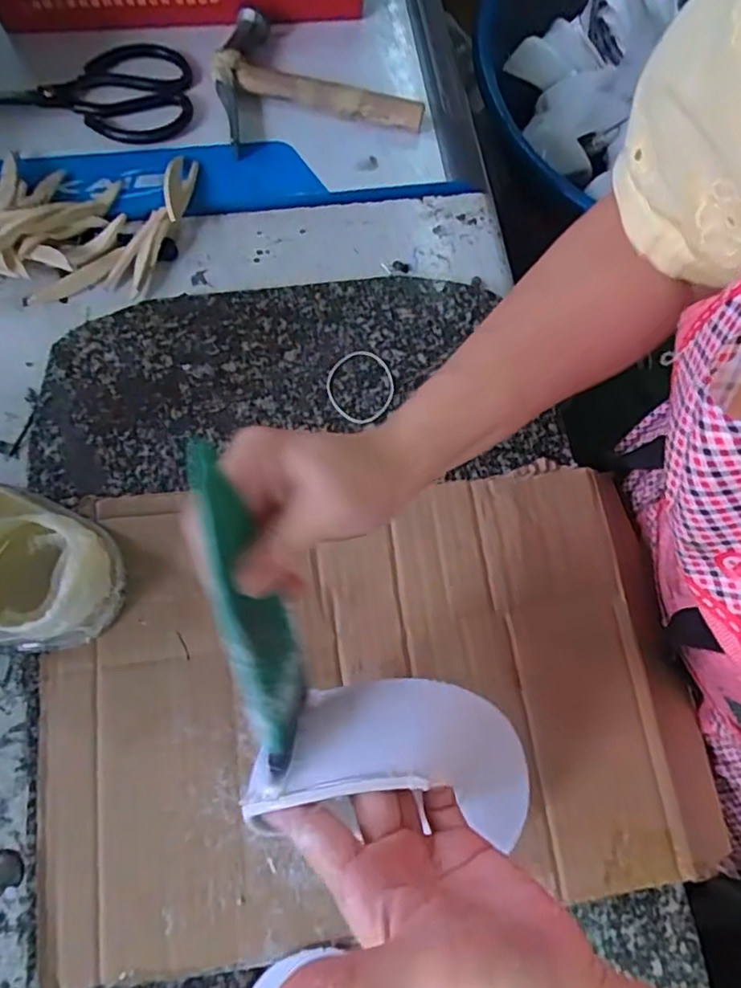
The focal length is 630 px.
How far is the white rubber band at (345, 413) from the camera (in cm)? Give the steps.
Edges: (360, 351), (360, 426)
Real size ~ 5.6 cm
Size in pixels = 426 - 351 = 75 px
Distance from the camera = focal length * real size / size in pixels = 630 * 5.6 / 75 = 47.0 cm
